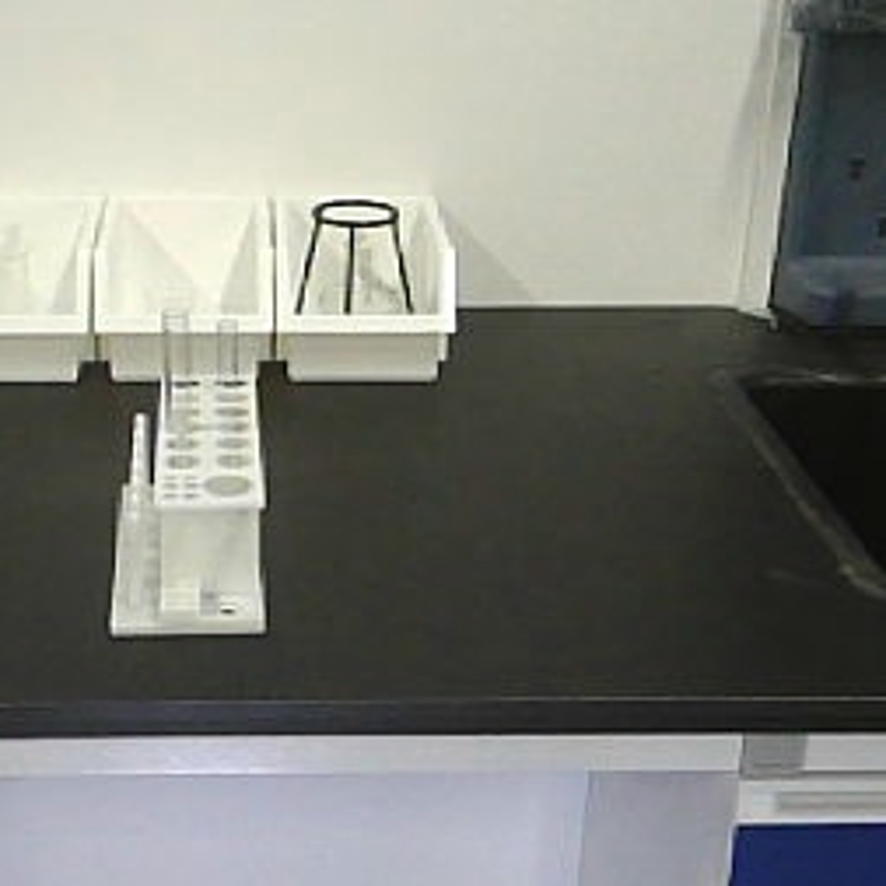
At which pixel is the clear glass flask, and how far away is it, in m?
(355, 267), 1.570 m
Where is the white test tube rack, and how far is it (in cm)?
(190, 523), 109.7 cm
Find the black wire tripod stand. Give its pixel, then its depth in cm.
(351, 225), 163.3 cm
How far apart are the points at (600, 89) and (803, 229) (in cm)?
23.8
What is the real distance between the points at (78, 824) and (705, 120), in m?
0.88
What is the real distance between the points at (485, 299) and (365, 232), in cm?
14.0
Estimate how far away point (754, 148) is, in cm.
162.3
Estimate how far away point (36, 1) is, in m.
1.57
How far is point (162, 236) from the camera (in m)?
1.65
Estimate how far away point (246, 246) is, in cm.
163.8
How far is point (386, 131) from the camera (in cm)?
161.9
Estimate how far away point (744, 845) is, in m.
1.10
